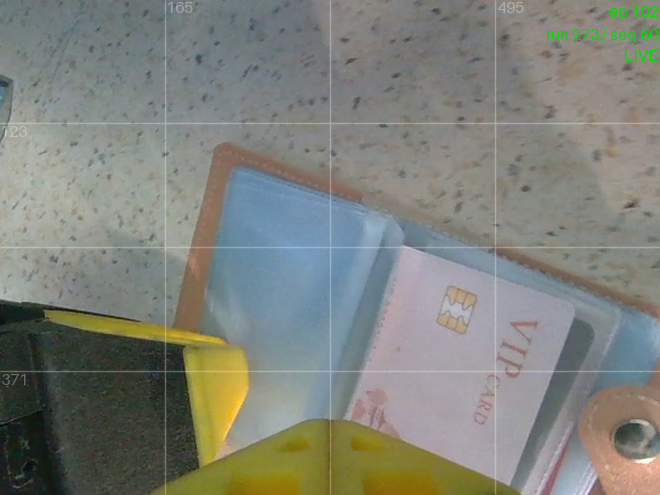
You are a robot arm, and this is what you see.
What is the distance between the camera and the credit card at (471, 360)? 0.137 m or so.
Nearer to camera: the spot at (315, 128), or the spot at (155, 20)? The spot at (315, 128) is nearer.
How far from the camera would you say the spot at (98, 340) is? About 0.114 m from the camera.
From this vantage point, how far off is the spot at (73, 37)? 0.229 m, roughly.
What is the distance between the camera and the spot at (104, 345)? I'd say 0.115 m.
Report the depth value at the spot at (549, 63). 0.135 m or so.
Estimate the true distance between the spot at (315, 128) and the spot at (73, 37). Estimated: 0.143 m.
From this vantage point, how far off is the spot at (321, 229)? The depth is 0.164 m.
